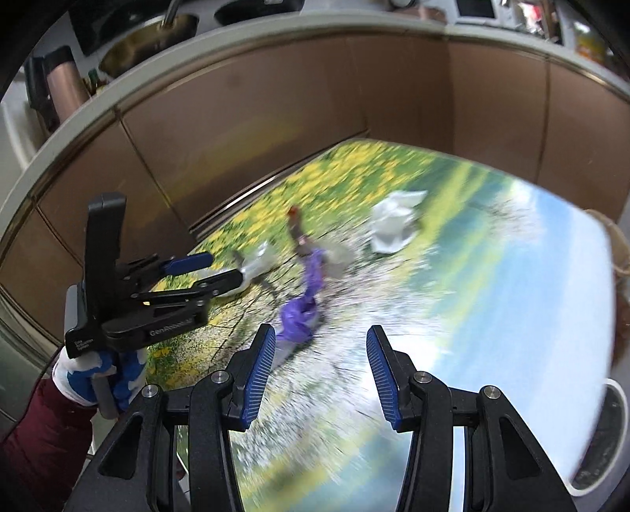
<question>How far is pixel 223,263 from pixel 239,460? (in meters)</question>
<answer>roughly 0.257 m</answer>
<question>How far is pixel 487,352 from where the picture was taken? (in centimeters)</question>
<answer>roughly 16.4 cm</answer>
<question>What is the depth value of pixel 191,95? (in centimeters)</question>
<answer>roughly 32.9 cm</answer>
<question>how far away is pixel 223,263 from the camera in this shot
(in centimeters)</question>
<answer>roughly 32.9 cm</answer>
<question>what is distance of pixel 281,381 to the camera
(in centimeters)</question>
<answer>roughly 19.8 cm</answer>
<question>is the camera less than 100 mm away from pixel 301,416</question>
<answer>no</answer>
